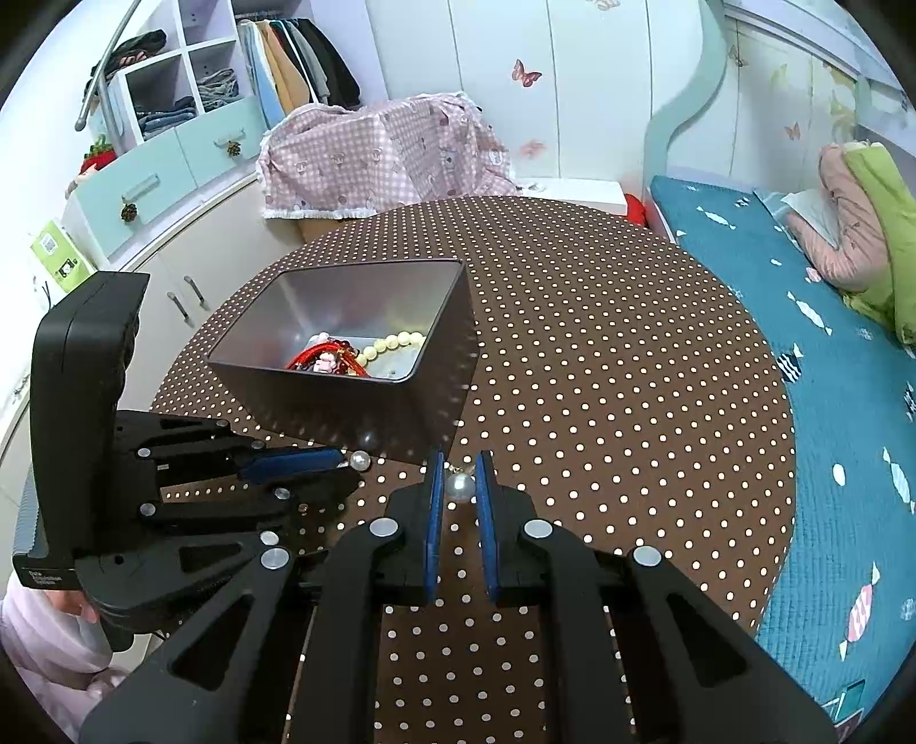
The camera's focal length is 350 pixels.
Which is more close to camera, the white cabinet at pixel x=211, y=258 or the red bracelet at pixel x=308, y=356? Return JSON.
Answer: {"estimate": "red bracelet"}
